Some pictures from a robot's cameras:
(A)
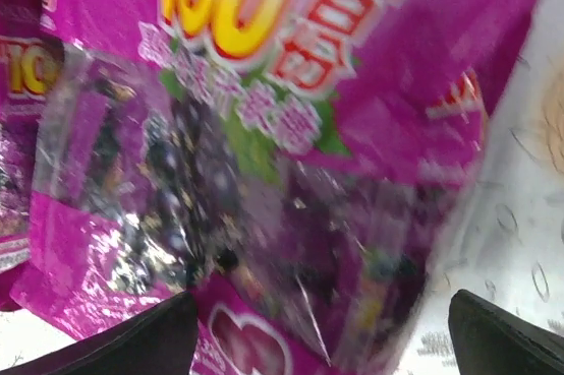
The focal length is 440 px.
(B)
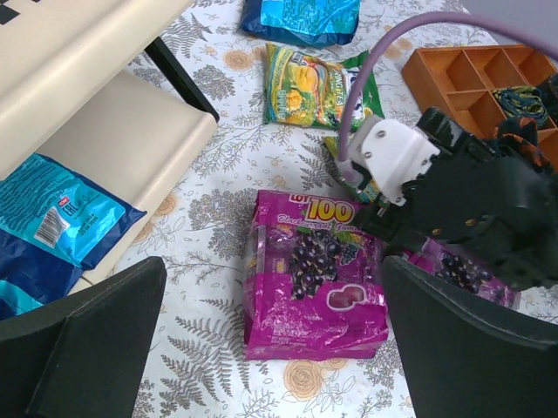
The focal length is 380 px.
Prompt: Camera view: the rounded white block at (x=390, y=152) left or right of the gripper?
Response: right

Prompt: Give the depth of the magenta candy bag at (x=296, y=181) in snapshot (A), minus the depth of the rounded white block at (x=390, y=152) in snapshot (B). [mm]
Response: -195

